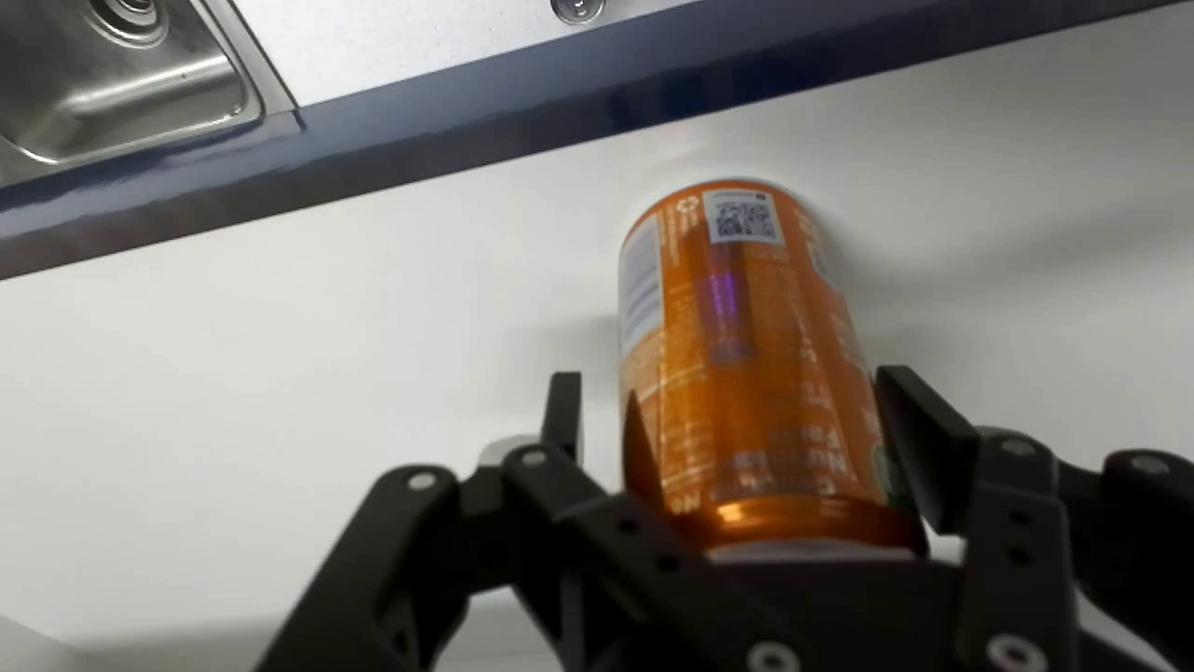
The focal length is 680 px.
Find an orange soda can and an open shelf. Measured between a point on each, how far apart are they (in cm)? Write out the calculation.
Orange soda can: pixel (747, 346), depth ≈ 13.9 cm
Open shelf: pixel (326, 373), depth ≈ 22.9 cm
Difference in the image plane ≈ 12.3 cm
Depth difference = 22.9 - 13.9 = 9.0 cm
Straight-line distance = √(difference in the image plane² + depth difference²) = √(12.3² + 9.0²) = 15.2 cm
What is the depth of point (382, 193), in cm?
18.0
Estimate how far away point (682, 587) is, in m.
0.08
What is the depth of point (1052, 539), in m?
0.09
